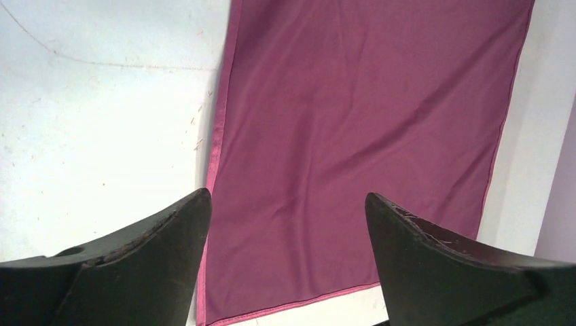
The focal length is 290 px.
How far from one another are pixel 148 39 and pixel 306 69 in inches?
5.38

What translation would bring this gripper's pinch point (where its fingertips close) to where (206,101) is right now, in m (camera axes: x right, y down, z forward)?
(-0.066, -0.069, 0.089)

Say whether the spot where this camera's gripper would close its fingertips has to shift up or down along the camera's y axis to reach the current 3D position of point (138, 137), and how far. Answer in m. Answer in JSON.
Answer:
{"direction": "up", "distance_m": 0.038}

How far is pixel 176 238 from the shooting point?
0.107 meters

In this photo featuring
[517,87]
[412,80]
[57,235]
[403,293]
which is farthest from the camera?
[517,87]

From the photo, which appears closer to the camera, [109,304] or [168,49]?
[109,304]

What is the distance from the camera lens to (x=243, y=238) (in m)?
0.280

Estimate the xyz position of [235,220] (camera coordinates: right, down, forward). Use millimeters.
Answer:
(-50, 52, 272)

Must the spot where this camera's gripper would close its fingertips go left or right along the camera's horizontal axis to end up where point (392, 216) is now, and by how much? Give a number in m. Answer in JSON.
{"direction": "right", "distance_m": 0.041}

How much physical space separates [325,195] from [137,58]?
0.707ft

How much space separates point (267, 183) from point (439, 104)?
0.863ft

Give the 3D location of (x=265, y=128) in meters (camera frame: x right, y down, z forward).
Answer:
(-0.022, -0.033, 0.269)

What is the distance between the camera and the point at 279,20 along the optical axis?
0.255m

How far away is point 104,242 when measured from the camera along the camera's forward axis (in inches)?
3.28

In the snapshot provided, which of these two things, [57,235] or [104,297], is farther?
[57,235]

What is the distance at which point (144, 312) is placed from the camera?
84mm

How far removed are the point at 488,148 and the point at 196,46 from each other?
0.469m

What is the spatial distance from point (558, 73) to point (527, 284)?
0.700m

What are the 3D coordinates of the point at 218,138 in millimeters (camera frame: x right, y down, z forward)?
(-61, -22, 249)

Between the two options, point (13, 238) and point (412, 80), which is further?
point (412, 80)

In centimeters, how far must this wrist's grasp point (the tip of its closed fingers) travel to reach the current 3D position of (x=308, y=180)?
15.6

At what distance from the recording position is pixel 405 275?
98 mm

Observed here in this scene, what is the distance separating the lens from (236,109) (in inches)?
9.90

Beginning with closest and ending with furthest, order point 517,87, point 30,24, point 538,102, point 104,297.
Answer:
point 104,297 → point 30,24 → point 517,87 → point 538,102

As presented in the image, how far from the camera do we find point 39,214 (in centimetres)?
19.8

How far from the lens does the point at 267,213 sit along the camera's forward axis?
288mm
